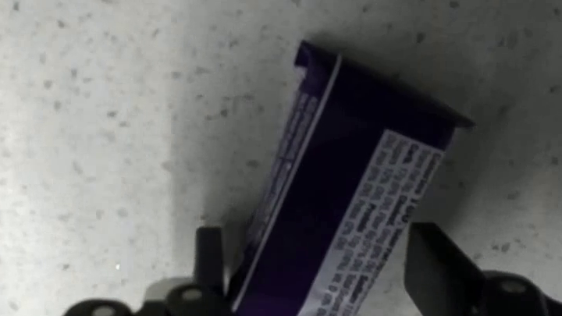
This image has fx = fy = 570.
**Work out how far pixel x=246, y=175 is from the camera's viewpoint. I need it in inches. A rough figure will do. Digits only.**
7

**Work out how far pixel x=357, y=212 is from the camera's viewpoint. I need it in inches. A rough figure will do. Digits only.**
6

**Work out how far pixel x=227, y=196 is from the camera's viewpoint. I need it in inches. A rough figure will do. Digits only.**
7

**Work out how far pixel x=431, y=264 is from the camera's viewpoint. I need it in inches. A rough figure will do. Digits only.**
6

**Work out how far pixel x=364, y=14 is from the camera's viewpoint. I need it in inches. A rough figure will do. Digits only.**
6

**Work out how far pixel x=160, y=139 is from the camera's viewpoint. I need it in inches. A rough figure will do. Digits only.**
6

